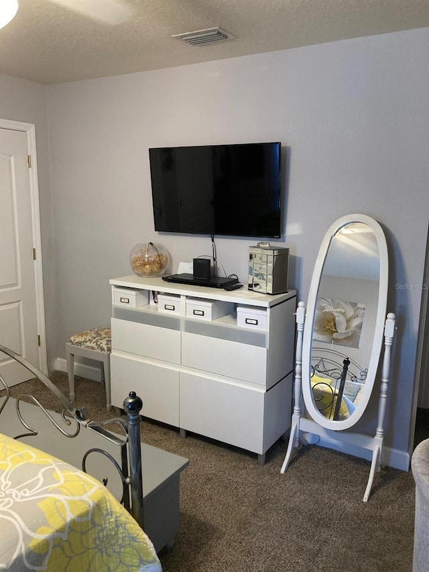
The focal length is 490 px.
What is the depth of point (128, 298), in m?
3.344
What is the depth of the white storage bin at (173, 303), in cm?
315.6
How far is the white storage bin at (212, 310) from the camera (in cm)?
304.3
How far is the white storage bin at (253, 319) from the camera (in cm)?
286.1
